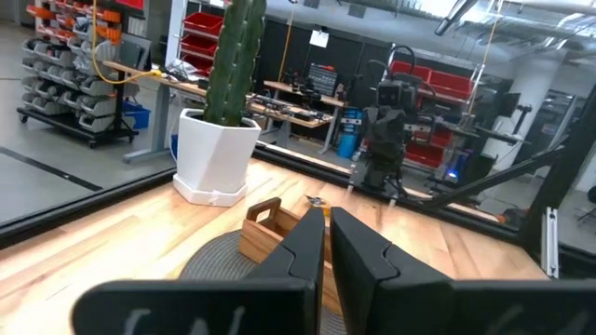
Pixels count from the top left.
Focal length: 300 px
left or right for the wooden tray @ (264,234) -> Left, judging by the image.
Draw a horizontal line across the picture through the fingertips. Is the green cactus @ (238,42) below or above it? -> The green cactus @ (238,42) appears above the fingertips in the picture.
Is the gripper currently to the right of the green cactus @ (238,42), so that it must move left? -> yes
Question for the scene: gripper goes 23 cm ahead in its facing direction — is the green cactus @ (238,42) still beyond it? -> yes
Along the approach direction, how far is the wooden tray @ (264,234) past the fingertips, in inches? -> It's 9.1 in.
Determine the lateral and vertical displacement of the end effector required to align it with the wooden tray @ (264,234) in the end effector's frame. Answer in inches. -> The in-plane displacement from the gripper axis to the wooden tray @ (264,234) amounts to 2.2 in left and 5.8 in down.
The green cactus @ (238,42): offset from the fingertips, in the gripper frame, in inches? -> The gripper should go 4.1 in left, 3.2 in up and 15.4 in forward.
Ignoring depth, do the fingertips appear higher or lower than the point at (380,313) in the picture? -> In the picture, the fingertips appear higher than the point at (380,313).
